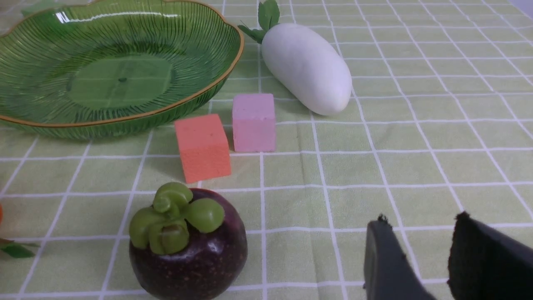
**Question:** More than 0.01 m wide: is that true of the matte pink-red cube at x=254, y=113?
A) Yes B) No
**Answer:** A

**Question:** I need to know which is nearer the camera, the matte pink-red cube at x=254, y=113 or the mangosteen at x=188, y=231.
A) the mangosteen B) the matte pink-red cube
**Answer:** A

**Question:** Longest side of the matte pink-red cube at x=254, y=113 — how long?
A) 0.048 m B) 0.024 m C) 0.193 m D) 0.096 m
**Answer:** A

